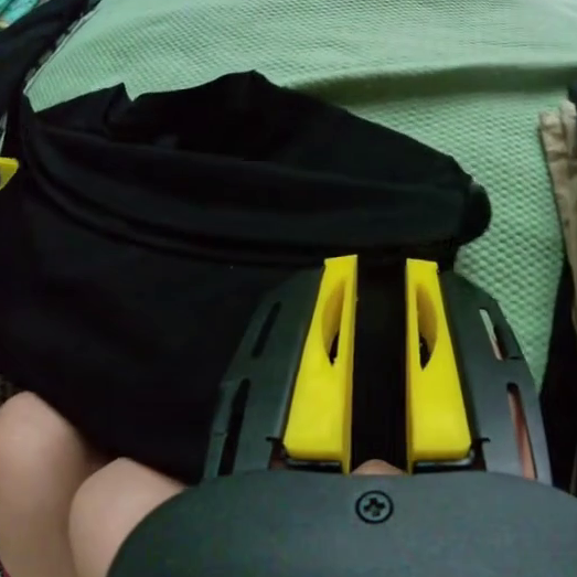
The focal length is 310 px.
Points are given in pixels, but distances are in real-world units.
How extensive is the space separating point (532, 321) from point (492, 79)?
0.217 m

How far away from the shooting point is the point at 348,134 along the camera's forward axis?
0.206m

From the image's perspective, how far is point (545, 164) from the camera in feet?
0.570

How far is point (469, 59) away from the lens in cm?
19.1

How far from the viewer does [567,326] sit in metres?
0.147

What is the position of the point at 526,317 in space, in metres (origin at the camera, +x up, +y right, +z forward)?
(-0.022, 0.158, 0.163)

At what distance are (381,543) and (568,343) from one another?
0.198 meters

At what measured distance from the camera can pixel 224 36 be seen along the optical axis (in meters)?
0.267

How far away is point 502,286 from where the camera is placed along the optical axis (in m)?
0.172

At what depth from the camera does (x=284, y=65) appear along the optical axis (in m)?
0.245

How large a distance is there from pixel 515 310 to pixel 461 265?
0.050 metres

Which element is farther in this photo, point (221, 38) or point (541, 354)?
point (221, 38)

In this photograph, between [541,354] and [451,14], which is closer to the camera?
[541,354]

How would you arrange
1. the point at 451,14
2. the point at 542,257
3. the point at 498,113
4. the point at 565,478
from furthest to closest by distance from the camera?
the point at 451,14
the point at 498,113
the point at 542,257
the point at 565,478

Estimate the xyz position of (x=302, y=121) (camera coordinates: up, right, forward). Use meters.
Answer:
(0.124, 0.005, 0.214)

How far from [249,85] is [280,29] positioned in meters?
0.128

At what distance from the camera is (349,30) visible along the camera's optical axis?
24.7 centimetres

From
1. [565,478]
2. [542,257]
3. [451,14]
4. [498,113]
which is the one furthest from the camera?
[451,14]

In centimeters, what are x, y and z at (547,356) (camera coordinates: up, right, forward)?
(-5.0, 17.0, 15.3)

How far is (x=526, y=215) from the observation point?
0.568 feet

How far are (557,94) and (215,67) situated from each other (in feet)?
1.127

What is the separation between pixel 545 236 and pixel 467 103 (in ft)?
0.440

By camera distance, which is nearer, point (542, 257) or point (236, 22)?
point (542, 257)
